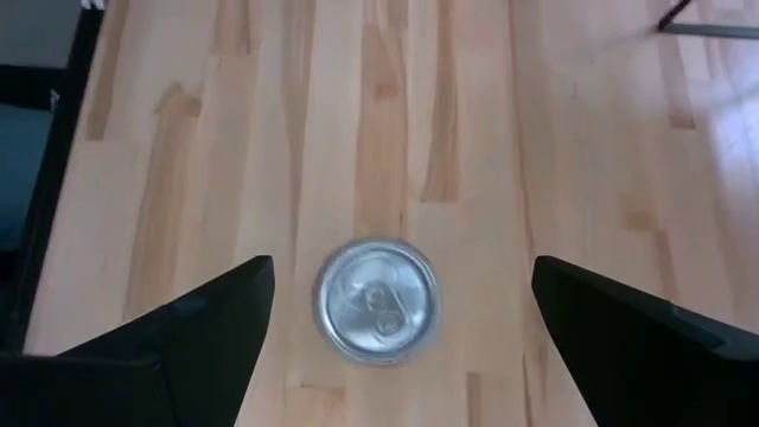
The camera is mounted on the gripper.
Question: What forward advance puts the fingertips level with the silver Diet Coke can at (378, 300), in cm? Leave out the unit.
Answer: 5.3

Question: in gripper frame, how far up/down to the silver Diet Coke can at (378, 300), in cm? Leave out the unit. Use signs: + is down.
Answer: 4.4

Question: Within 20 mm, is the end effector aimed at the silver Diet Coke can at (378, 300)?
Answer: no

